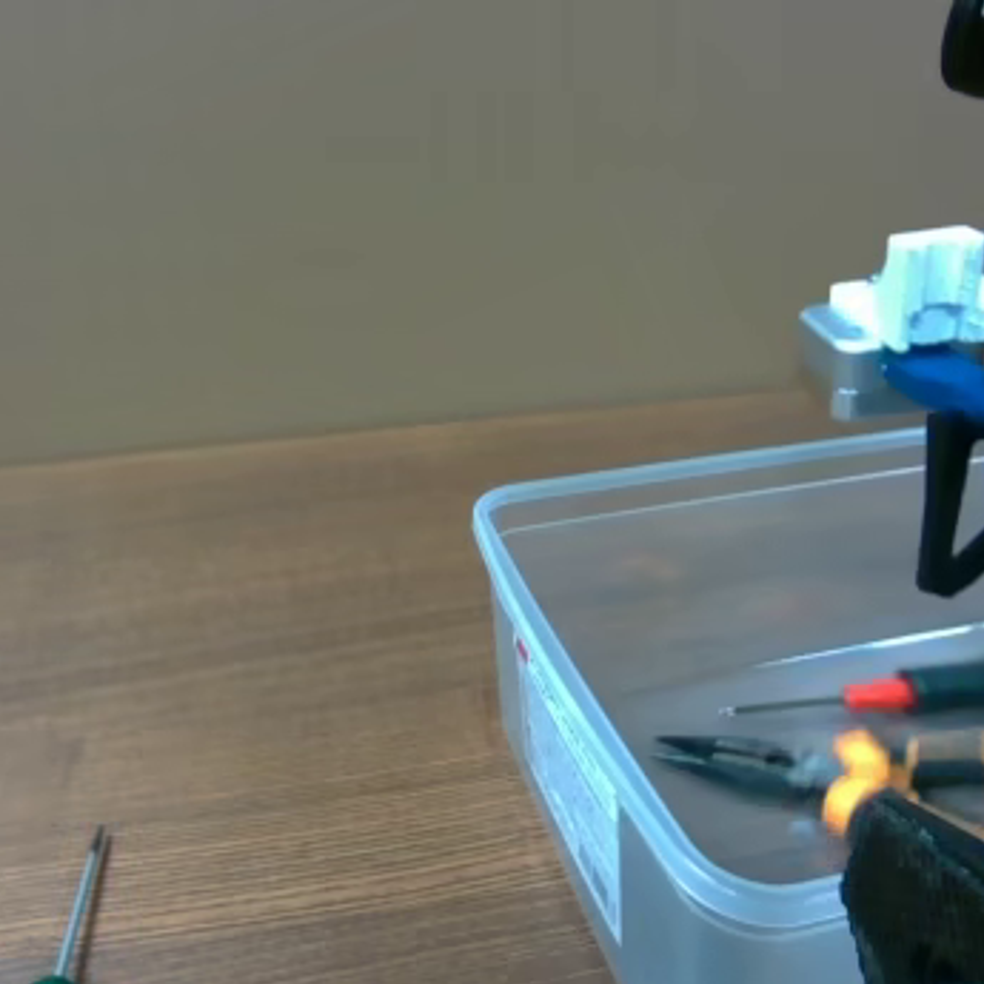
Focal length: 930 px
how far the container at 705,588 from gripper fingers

294mm.

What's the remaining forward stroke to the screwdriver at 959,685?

214mm.

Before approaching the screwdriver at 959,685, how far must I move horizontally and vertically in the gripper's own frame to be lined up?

Right: 205mm; down: 139mm.

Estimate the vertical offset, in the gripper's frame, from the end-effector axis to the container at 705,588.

Down: 115mm.

